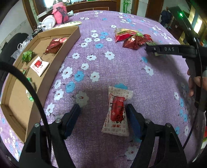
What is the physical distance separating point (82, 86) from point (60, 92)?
0.138ft

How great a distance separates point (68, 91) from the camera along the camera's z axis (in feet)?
0.420

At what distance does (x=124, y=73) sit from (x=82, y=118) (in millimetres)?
108

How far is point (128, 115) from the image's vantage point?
10.5 cm

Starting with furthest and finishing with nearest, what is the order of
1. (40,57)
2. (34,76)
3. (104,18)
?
(104,18) → (40,57) → (34,76)

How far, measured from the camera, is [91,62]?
15.8 cm

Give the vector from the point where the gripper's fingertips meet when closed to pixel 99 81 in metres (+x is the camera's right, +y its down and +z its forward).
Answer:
(-0.004, -0.041, 0.009)

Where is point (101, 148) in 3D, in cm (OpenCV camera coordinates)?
(-0.1, 9.4, 8.9)

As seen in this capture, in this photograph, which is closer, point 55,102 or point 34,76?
point 55,102

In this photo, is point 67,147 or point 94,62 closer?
point 67,147

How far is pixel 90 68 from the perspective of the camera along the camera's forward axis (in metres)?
0.151

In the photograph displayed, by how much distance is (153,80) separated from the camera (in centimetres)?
14.0

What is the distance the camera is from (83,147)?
0.089 meters

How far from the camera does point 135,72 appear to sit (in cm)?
14.8

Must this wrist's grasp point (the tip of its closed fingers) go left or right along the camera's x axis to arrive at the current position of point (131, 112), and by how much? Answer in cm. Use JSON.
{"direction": "right", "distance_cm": 3.9}

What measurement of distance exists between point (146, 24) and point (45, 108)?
531 millimetres

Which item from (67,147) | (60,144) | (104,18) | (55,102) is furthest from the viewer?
(104,18)

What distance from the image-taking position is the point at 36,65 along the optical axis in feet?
0.463

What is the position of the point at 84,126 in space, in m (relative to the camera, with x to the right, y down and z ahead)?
(-0.027, 0.062, 0.105)

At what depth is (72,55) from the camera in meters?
0.166

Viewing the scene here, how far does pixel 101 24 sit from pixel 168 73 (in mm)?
298

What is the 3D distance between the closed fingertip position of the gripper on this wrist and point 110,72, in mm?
63

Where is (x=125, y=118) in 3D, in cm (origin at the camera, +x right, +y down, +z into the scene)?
(3.0, 4.5, 9.6)

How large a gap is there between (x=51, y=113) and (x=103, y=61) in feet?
0.462

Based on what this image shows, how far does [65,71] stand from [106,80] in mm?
82

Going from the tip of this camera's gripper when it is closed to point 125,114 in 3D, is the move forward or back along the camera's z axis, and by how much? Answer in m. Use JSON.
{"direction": "back", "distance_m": 0.032}
